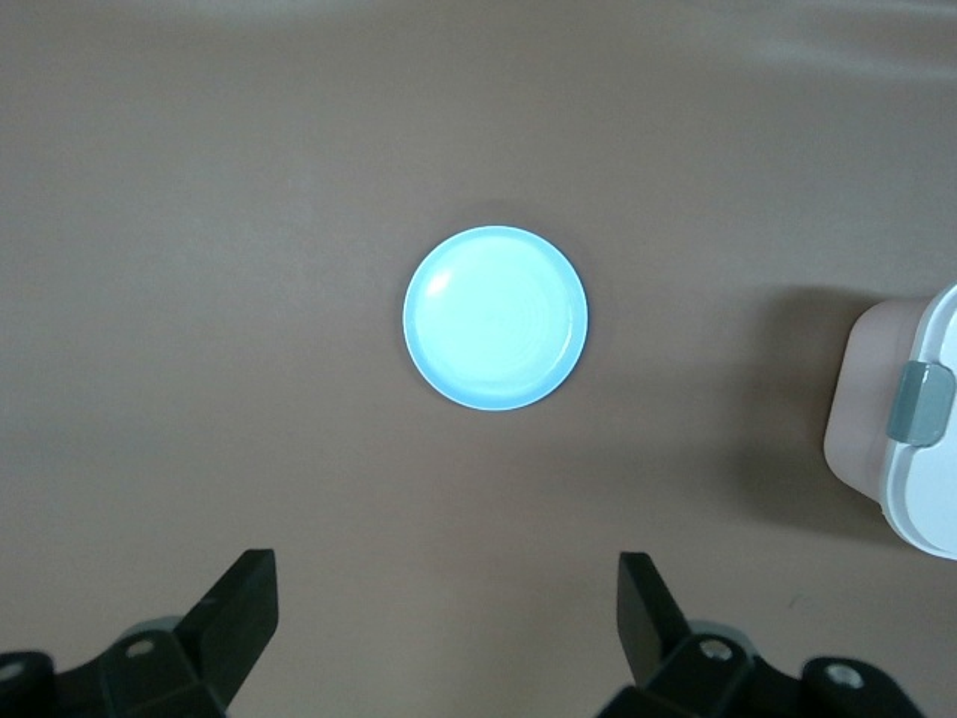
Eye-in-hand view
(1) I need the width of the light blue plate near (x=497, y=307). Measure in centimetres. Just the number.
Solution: 18.5
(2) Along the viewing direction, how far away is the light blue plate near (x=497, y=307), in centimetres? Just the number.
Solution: 59.7
